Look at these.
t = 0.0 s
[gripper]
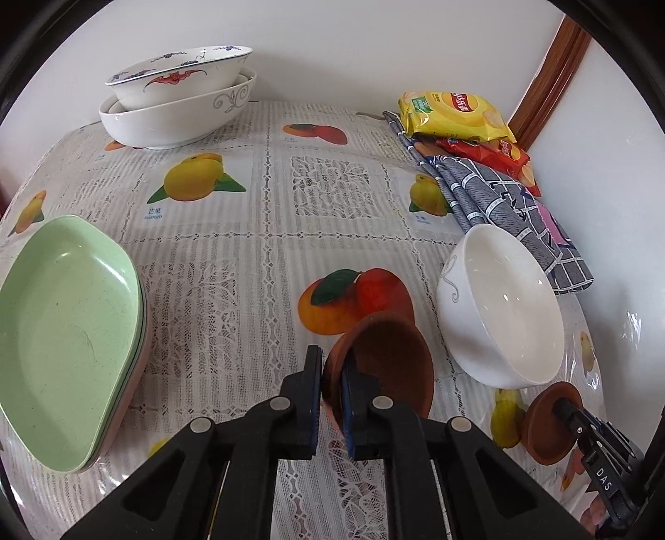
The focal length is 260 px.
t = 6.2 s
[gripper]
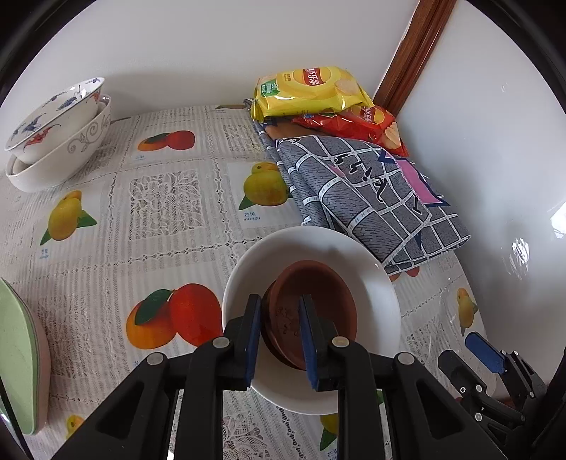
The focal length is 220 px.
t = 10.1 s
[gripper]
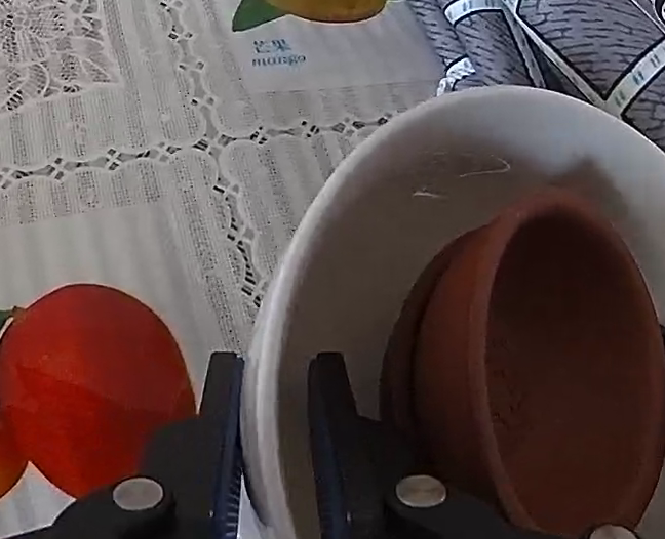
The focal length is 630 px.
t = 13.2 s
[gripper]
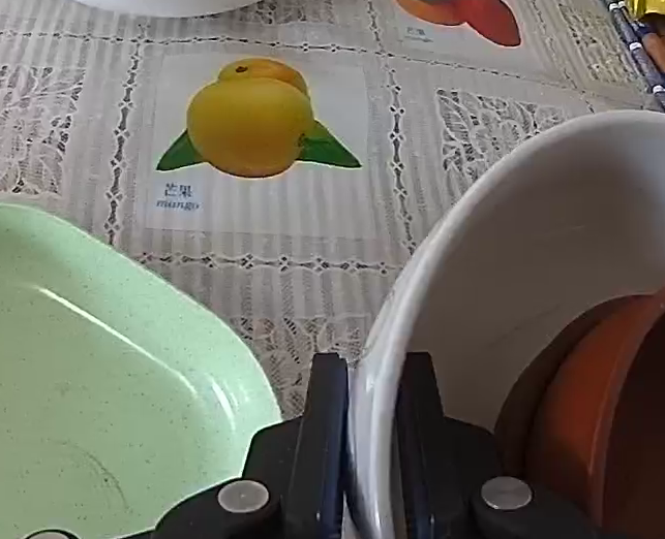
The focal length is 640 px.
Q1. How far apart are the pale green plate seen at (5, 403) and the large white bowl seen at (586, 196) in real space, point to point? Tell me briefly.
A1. Just about 17.8 centimeters.

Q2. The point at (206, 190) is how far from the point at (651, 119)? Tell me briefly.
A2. 18.5 centimeters or so.

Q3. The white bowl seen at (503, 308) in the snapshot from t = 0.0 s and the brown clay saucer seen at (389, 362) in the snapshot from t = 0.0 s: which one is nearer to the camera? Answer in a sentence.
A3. It's the brown clay saucer.

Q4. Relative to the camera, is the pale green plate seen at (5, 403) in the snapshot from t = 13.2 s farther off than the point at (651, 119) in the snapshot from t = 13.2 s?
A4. Yes

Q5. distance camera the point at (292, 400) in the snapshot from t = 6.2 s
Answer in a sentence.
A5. That's 9.7 centimeters.

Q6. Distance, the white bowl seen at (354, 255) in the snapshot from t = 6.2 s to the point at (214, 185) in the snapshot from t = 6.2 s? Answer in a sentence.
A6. It's about 16.2 centimeters.

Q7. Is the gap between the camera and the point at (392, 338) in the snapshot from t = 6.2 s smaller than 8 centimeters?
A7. No

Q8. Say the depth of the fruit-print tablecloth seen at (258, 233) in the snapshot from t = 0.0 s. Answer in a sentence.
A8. I'd estimate 18.2 centimeters.

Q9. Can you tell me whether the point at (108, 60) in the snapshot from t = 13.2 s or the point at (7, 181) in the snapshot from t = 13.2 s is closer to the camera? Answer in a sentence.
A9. The point at (7, 181) in the snapshot from t = 13.2 s is nearer the lens.

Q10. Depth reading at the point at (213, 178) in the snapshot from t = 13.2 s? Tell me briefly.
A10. Approximately 25.9 centimeters.

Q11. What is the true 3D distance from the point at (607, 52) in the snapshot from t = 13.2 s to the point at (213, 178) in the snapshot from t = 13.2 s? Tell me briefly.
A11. Somewhere around 29.0 centimeters.

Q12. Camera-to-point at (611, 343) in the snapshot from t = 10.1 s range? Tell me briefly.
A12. About 13.0 centimeters from the camera.

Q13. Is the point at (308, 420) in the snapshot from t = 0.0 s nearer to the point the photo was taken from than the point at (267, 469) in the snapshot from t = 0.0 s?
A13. No

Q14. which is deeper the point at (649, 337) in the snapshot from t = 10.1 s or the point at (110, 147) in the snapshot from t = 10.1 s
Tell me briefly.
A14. The point at (110, 147) in the snapshot from t = 10.1 s.

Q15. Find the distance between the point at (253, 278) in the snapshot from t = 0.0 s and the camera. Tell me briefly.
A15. Depth: 16.4 centimeters.

